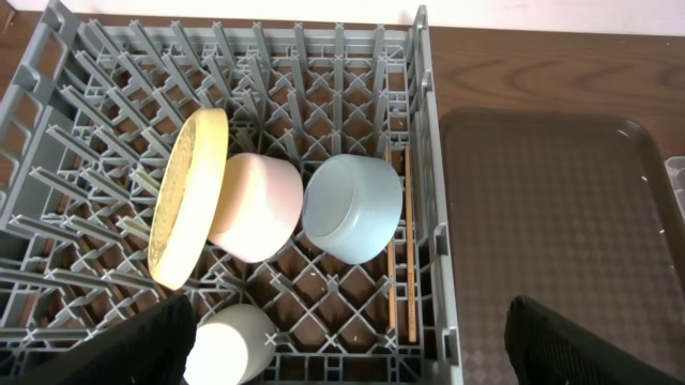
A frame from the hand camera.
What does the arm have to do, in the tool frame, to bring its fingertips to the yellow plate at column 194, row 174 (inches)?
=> 4.7 in to the left, then 1.4 in down, then 7.2 in forward.
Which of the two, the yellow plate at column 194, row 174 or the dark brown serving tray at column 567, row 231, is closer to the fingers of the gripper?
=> The yellow plate.
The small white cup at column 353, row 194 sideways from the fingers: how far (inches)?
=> 0.3 in to the right.
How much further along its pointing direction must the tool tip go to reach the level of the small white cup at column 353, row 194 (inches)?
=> ~8.7 in.
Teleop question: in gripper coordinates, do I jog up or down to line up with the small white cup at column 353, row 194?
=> Down.
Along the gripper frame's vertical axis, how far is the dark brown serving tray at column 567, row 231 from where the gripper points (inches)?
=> 6.4 in down.
